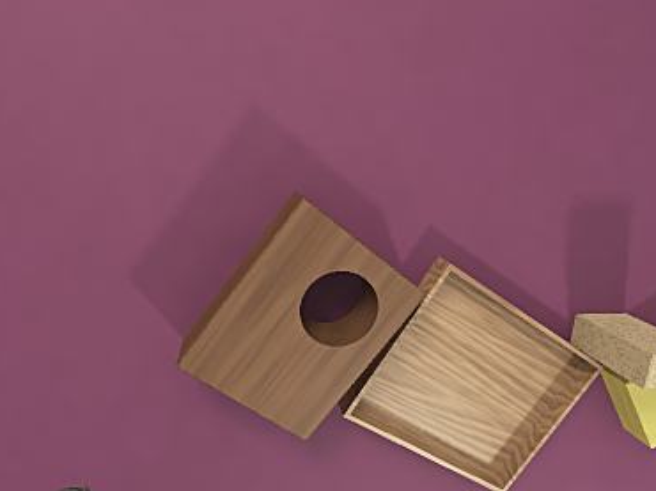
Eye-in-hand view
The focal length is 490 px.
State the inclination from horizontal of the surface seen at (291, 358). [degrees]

0

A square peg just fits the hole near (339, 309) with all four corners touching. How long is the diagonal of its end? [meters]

0.032

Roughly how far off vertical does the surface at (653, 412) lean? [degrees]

90

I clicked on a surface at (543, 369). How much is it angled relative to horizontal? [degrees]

0

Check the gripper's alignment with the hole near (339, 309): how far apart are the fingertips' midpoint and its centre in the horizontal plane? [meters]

0.037

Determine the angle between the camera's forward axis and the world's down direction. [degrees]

16

